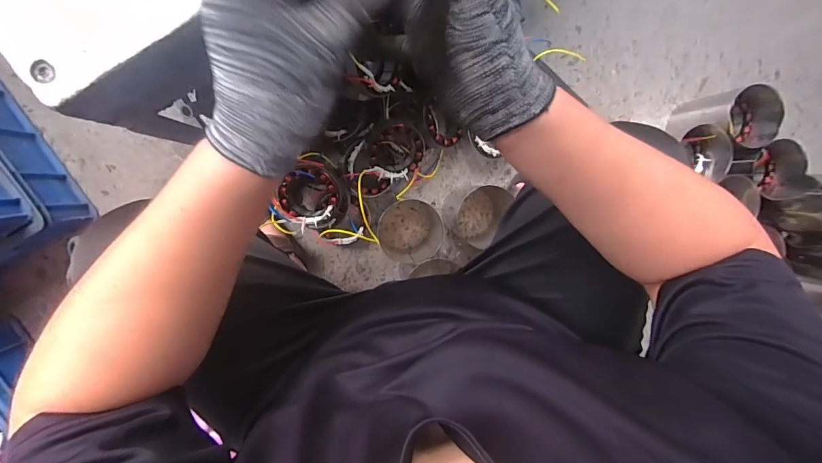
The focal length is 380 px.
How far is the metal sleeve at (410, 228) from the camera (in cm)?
79.9
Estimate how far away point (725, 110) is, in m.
0.77
